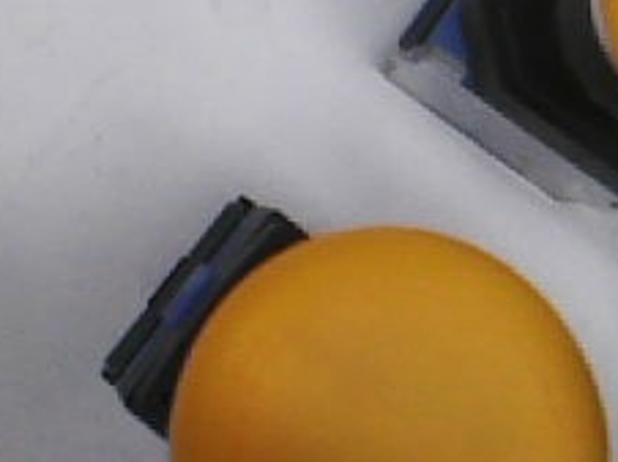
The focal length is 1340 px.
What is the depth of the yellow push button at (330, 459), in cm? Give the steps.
Physical size ~ 3.8 cm
Opposite edges: (173, 459), (605, 459)
Apparent size = 605 - 173 = 432 px
Depth = focal length * physical size / apparent size = 1340 * 3.8 / 432 = 11.8 cm
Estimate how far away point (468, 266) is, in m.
0.119
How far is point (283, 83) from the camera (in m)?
0.196
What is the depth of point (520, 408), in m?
0.117
